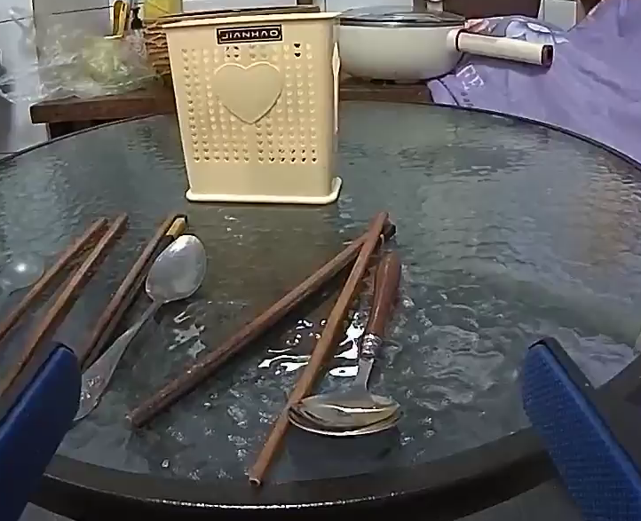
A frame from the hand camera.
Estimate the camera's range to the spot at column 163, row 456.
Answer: 21.3cm
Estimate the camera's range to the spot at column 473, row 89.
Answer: 92.8cm
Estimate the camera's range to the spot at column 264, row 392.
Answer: 25.3cm
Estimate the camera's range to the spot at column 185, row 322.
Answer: 30.6cm
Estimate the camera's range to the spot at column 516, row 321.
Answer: 29.8cm
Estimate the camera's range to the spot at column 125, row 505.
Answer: 19.0cm
